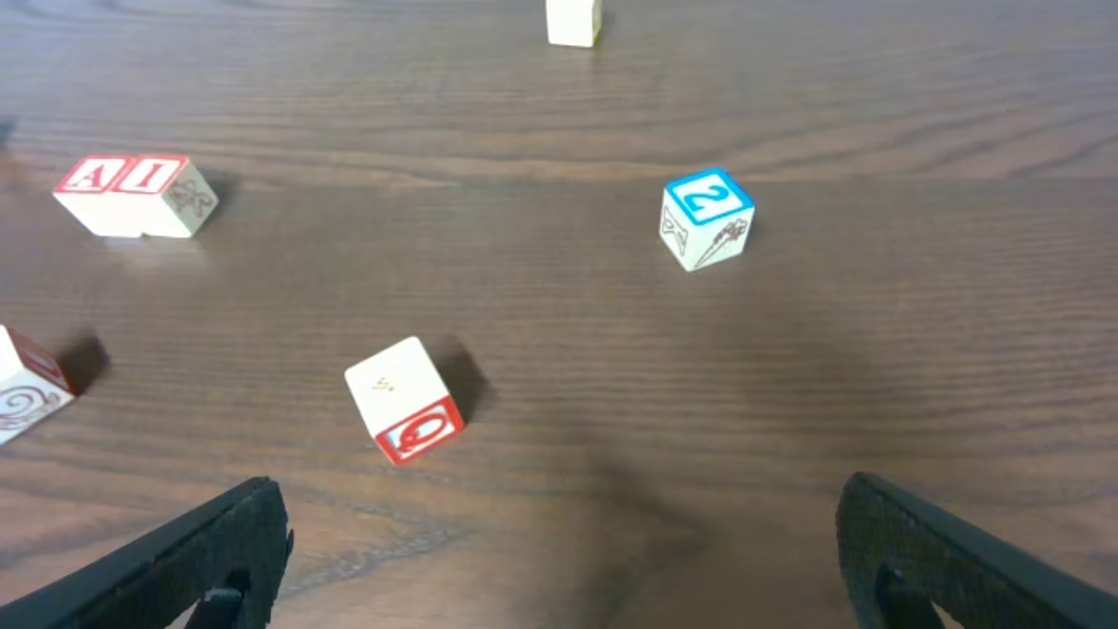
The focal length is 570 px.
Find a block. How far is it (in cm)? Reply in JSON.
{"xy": [402, 395], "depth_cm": 20.4}
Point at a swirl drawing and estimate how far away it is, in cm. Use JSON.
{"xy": [28, 404], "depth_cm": 22.9}
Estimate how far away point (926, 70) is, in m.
0.340
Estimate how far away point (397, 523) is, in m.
0.204
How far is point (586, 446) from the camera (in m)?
0.216
